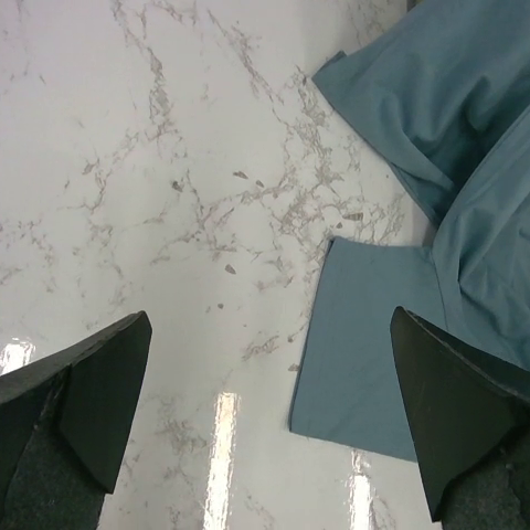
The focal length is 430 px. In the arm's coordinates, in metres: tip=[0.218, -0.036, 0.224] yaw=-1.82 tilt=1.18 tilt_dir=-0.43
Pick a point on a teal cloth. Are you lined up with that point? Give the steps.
Teal cloth: pixel (477, 94)
Spot straight below the gripper: (162, 355)
Offset right in the picture ≈ 0.270 m
Offset up in the picture ≈ 0.248 m
Picture right, in the arm's axes = (cos(yaw), sin(yaw)) = (cos(-1.82), sin(-1.82)) = (-0.247, -0.969)
Picture up, in the arm's axes = (-sin(yaw), cos(yaw)) = (0.969, -0.247)
Move = offset right · picture right + offset up · picture up = 0.270 · (-0.247, -0.969) + 0.248 · (0.969, -0.247) = (0.174, -0.323) m
New position = tip + move = (0.218, -0.036) + (0.174, -0.323) = (0.392, -0.359) m
Distance to move = √(0.174² + (-0.323)²) = 0.367 m
Lined up (within 0.02 m)? 0.367 ≥ 0.02, so no
